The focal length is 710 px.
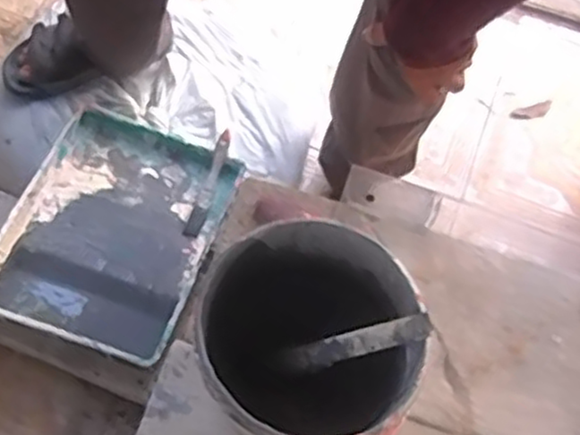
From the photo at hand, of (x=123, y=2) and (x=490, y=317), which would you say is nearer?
(x=490, y=317)

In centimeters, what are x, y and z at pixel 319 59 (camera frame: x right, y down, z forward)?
(5.6, -30.5, 136.9)

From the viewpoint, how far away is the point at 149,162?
1118 mm

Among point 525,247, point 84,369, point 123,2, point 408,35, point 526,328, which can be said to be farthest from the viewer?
point 525,247

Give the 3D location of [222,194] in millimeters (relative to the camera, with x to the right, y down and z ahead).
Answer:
(-104, -35, 1087)

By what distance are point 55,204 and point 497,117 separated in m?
0.809

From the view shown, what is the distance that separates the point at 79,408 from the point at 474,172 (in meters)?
0.784

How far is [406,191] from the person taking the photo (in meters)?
0.796

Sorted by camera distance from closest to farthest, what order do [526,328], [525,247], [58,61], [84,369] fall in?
[526,328] → [84,369] → [58,61] → [525,247]

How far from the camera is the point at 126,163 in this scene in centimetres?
111.3

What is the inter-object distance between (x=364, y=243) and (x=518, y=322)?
262mm

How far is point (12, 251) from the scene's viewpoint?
1025 millimetres

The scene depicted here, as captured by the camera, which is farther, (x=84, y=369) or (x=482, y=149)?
(x=482, y=149)

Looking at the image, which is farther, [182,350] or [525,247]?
[525,247]

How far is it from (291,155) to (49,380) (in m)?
0.526

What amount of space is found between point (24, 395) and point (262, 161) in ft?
1.706

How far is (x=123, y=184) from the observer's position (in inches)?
43.32

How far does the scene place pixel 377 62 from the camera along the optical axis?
80.0cm

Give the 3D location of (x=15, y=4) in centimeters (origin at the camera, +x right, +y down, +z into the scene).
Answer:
(-52.4, -40.7, 134.7)

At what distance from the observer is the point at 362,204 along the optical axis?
0.790 m

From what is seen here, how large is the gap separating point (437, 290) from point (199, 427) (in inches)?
11.06

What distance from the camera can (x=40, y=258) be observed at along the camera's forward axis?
3.359ft

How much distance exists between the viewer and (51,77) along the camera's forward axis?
43.52 inches
